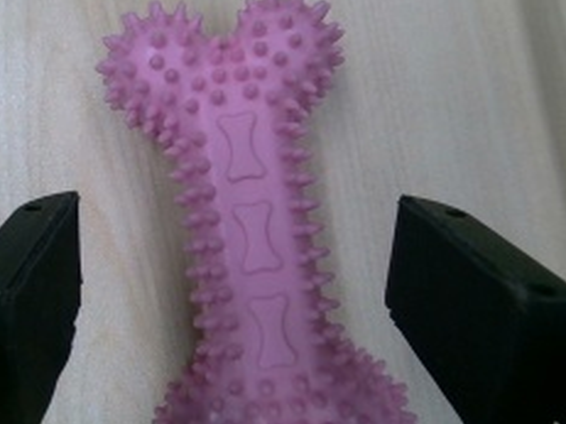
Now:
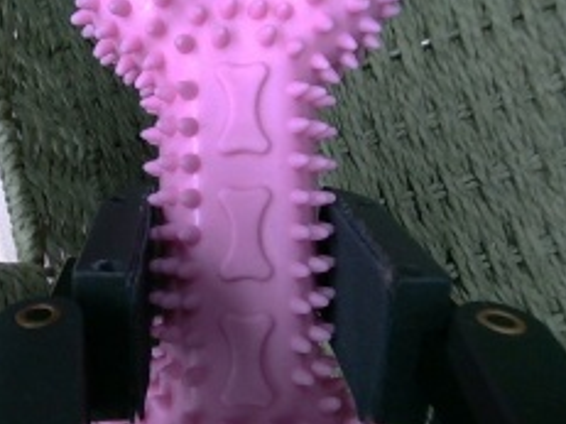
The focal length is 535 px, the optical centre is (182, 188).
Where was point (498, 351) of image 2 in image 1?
on the gripper
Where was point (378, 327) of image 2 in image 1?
on the gripper
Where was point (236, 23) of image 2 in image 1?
moved
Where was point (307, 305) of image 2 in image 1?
moved
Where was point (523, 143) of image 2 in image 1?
out of view
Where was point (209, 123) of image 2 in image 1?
moved
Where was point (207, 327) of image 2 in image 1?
moved
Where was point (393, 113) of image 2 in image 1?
out of view
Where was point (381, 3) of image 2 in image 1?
moved
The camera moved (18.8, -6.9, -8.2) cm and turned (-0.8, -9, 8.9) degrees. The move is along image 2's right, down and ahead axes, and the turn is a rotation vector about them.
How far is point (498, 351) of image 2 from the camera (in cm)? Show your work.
Match in image 1: it moves with the camera, so can't triangulate
Estimated depth ≈ 5.8 cm
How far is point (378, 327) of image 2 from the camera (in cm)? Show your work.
Match in image 1: it moves with the camera, so can't triangulate
Estimated depth ≈ 6.8 cm
